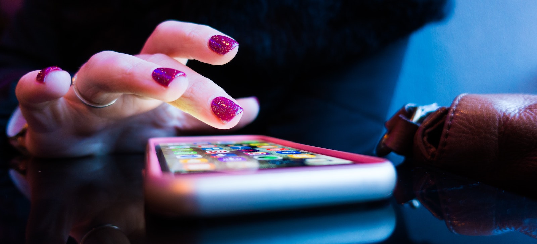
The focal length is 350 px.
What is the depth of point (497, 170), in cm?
12.6
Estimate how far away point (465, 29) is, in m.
0.205
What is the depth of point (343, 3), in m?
0.226
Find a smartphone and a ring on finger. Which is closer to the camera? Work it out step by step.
Smartphone: pixel (257, 175), depth ≈ 8.9 cm
Ring on finger: pixel (86, 100), depth ≈ 15.8 cm
Depths: 8.9 < 15.8
Closer to the camera: smartphone
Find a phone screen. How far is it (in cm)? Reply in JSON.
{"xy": [236, 156], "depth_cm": 12.1}
